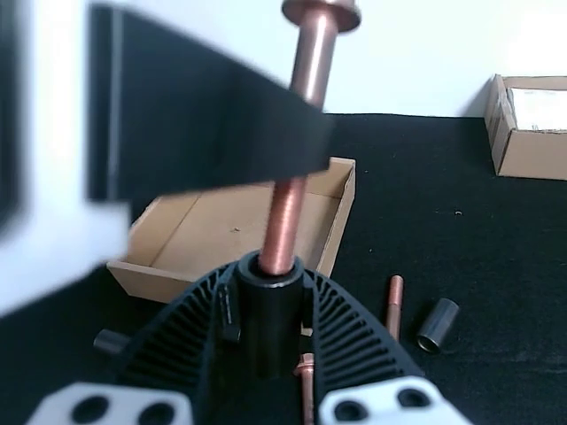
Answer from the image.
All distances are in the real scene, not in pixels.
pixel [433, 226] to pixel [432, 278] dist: 5.8 cm
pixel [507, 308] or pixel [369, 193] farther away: pixel [369, 193]
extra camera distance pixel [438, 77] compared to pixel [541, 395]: 20.1 cm
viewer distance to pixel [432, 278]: 30.7 cm
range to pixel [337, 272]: 32.3 cm
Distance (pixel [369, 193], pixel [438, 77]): 15.9 cm
